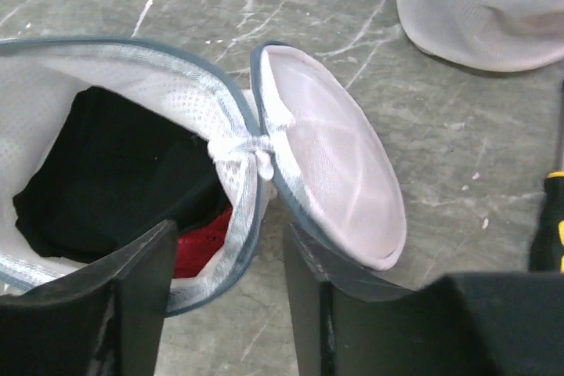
[INFO] closer to TCP (the bag located at x=9, y=81/the screwdriver): The bag.
